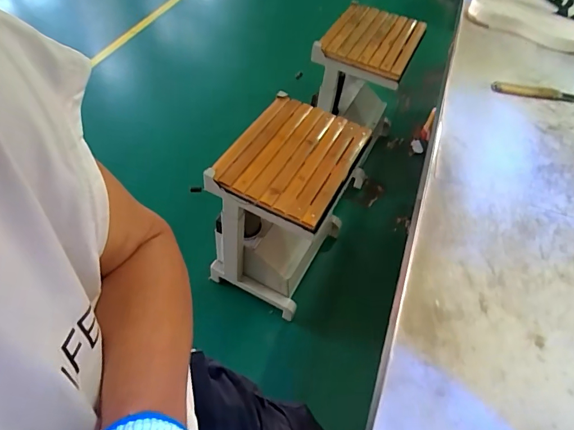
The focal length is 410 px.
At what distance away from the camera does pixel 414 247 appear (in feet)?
1.779

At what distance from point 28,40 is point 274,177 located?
715 millimetres

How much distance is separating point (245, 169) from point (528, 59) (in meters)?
0.647

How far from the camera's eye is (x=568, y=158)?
2.225 feet

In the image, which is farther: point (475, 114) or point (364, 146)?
point (364, 146)

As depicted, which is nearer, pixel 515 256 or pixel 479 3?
pixel 515 256

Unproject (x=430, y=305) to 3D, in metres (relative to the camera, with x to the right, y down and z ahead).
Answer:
(0.173, 0.108, 0.499)

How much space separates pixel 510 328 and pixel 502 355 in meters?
0.039

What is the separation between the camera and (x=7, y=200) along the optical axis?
0.735 ft

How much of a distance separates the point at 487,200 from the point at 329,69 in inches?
33.20

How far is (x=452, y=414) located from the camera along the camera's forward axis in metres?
0.425

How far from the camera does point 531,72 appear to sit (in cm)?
81.4

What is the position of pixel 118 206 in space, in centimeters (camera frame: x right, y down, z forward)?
(-15.2, -0.8, 36.9)

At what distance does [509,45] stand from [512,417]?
29.77 inches

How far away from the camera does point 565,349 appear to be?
0.472 m

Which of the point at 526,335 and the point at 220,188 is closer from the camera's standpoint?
the point at 526,335

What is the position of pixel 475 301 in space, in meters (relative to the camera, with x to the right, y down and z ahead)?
(0.228, 0.105, 0.505)

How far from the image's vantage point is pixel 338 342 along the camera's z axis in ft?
4.039

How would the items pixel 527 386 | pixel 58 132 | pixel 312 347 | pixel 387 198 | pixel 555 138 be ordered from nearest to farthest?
pixel 58 132 → pixel 527 386 → pixel 555 138 → pixel 312 347 → pixel 387 198

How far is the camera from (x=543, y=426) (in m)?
0.424

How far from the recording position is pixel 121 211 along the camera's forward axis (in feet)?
1.215

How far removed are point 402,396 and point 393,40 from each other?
123.0cm

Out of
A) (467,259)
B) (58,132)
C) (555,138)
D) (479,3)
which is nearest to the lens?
(58,132)
